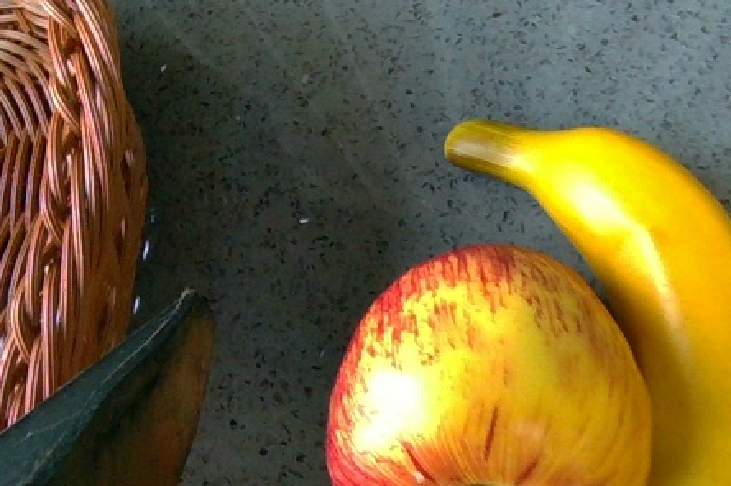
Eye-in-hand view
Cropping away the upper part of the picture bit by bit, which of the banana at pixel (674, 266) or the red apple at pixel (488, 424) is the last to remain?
the red apple
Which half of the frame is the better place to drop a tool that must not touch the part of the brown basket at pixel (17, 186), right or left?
right
